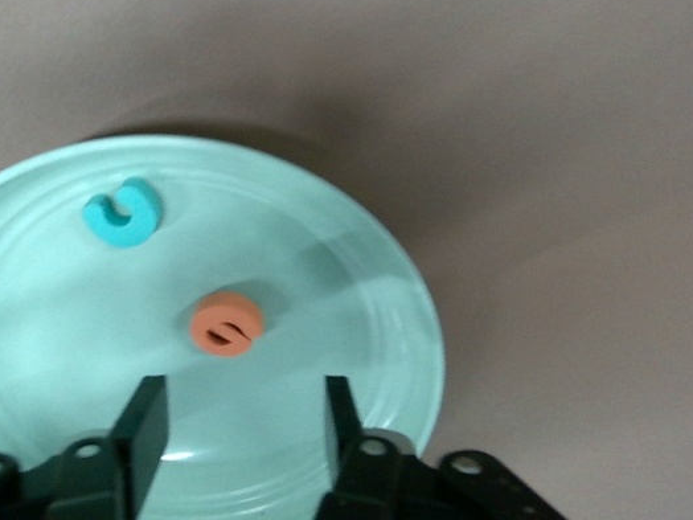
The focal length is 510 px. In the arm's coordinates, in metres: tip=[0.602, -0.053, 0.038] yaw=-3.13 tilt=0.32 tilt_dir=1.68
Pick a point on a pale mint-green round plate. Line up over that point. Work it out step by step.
Pale mint-green round plate: at (27, 327)
Spot straight below the gripper: (246, 343)
Error right in the picture ≈ -0.083 m
Error up in the picture ≈ 0.006 m
Picture right, in the arm's axes = (cos(yaw), sin(yaw)) = (cos(-3.13), sin(-3.13)) = (-1.000, -0.012)
Picture up, in the arm's axes = (-sin(yaw), cos(yaw)) = (0.012, -1.000)
Move = error right · picture right + error up · picture up = -0.083 · (-1.000, -0.012) + 0.006 · (0.012, -1.000) = (0.083, -0.005) m
Goal = tip + move = (0.602, -0.053) + (0.083, -0.005) = (0.685, -0.058) m
Length of the move = √(0.083² + (-0.005)²) = 0.083 m
Lined up before the move (within 0.02 m)? 0.083 ≥ 0.02, so no
